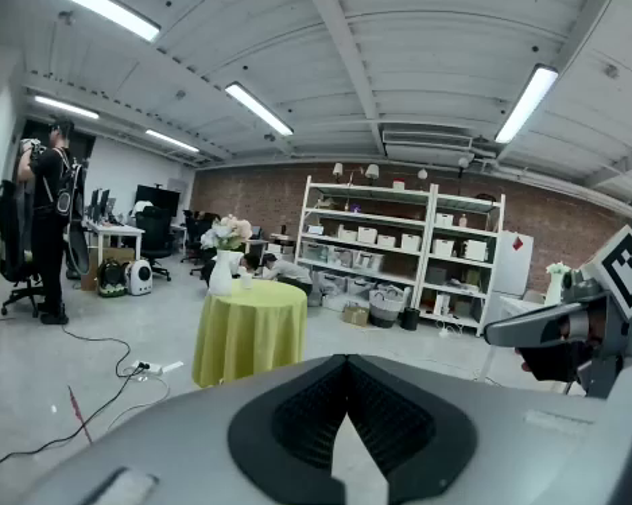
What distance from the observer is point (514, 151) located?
6.921 feet

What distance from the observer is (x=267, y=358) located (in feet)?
2.654

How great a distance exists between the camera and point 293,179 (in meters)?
4.328

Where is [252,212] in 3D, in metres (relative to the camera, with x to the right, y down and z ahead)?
(-1.512, -0.961, 4.815)

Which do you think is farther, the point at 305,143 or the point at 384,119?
the point at 305,143

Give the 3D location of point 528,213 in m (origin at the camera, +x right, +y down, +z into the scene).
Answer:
(3.464, -0.699, 2.303)

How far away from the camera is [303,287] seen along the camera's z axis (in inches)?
98.53

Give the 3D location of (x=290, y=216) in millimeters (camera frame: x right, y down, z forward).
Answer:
(-545, -769, 4317)

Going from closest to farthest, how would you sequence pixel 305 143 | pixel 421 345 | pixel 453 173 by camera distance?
1. pixel 421 345
2. pixel 453 173
3. pixel 305 143

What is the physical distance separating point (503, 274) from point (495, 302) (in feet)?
1.366

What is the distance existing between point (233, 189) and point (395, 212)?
4.085 m

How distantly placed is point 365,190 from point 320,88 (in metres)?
1.568

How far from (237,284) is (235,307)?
32.4cm

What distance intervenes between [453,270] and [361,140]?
9.096 ft

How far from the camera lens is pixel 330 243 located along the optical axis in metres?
3.605

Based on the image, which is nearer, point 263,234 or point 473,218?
point 473,218

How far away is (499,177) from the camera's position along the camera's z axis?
240.7 cm

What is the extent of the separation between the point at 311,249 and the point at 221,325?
258.9cm

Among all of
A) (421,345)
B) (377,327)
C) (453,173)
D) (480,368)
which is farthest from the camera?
(453,173)

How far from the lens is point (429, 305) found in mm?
2730

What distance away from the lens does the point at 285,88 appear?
2.371m

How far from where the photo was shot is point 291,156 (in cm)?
432.4

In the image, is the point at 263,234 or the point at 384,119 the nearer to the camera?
the point at 384,119
